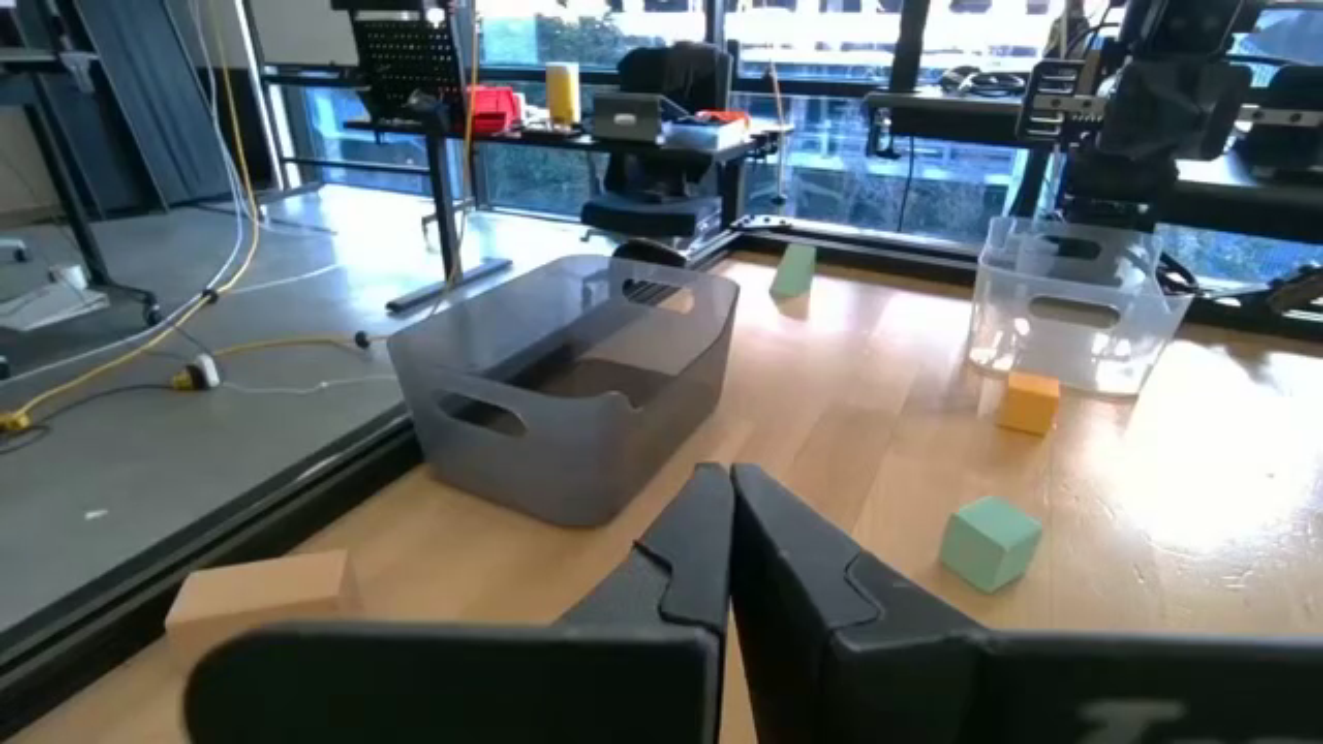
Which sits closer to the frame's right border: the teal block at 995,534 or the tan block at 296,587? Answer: the teal block
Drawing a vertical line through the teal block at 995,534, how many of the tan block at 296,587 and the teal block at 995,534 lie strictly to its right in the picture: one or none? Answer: none
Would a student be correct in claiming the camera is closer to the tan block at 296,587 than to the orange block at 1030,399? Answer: yes
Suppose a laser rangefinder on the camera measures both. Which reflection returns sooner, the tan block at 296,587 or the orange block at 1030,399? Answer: the tan block
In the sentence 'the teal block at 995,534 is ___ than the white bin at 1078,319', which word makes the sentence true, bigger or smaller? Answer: smaller
